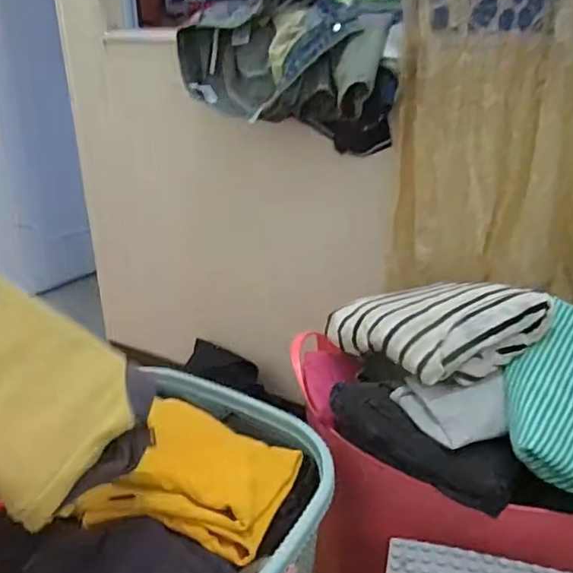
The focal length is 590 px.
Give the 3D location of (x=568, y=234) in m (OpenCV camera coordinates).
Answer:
(0.393, -0.072, 0.840)

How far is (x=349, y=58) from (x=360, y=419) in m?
0.508

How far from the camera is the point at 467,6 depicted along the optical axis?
78.3 centimetres

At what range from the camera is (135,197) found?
1.302m

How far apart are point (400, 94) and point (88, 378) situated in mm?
608

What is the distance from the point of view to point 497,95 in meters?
0.819

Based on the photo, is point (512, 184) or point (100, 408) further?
point (512, 184)

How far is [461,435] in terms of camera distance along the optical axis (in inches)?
25.10

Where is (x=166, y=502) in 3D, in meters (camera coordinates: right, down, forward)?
(-0.124, 0.223, 0.595)

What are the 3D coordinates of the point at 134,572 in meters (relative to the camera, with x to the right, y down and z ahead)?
(-0.147, 0.276, 0.553)

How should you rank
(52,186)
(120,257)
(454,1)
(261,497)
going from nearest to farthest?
(261,497)
(454,1)
(120,257)
(52,186)

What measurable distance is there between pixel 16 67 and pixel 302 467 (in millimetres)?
1453

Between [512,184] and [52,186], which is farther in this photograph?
[52,186]

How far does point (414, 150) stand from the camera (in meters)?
0.883

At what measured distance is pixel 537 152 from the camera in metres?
0.804

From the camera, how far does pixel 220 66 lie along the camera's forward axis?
3.227 ft

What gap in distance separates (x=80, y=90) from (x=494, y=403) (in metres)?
0.987

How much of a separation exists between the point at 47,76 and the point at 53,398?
4.684 feet

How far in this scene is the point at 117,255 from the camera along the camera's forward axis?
1346 mm

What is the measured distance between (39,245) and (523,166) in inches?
56.76

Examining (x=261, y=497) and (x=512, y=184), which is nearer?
(x=261, y=497)

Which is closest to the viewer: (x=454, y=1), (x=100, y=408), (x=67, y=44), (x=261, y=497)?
(x=100, y=408)

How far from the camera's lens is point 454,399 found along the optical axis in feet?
2.231
